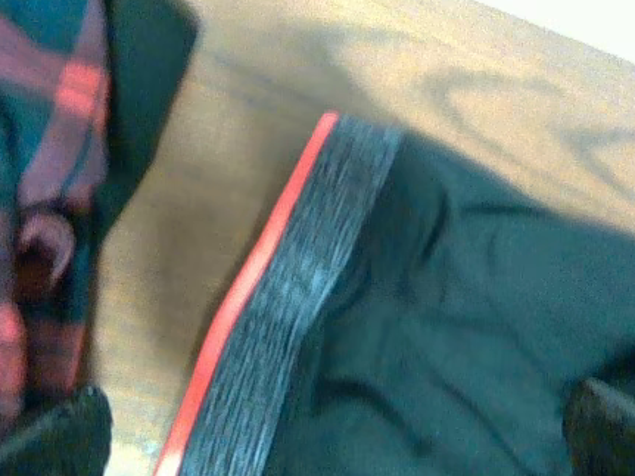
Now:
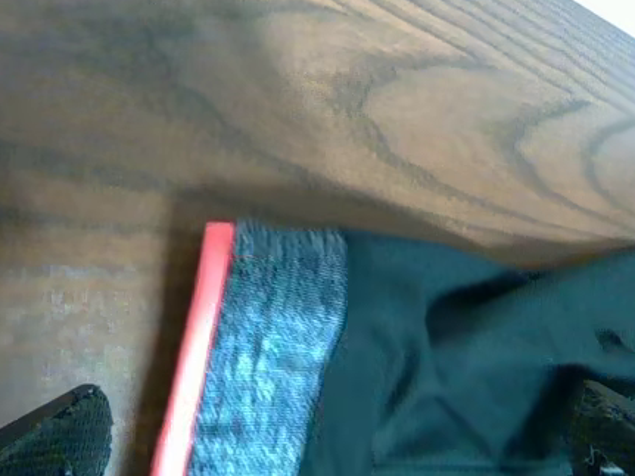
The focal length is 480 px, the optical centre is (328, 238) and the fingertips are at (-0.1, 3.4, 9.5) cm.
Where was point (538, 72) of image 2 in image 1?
[616, 105]
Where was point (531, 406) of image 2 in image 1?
[591, 367]
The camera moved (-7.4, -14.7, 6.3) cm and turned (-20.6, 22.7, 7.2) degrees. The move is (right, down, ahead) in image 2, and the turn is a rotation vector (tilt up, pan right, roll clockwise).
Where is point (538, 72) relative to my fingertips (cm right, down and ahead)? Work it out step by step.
Match in image 1: (616, 105)
Lens distortion: small
Without the rotation = (616, 105) rotated by (20.6, -22.7, -7.2) degrees = (396, -102)
Disparity in y = -102 − 72 = -174 px
Pixels from centre = -102 − 238 = -340 px
Depth = (focal length × move down − pixels from centre × move ahead) ÷ disparity = (480 × (-14.7) − (-340) × 6.3) ÷ (-174) = (-7056 − (-2142)) ÷ (-174) = -4914 ÷ (-174) = 28.2 cm
Right of the camera = (x − centre x) × depth ÷ focal length = (538 − 328) × 28.2 ÷ 480 = 12.3 cm
Down from the camera = (y − centre y) × depth ÷ focal length = (72 − 238) × 28.2 ÷ 480 = -9.8 cm
Offset = (right, down, depth) − fingertips = (12.3, -9.8, 28.2) − (-0.1, 3.4, 9.5) = (12.4, -13.2, 18.7) cm
Between the fingers? no
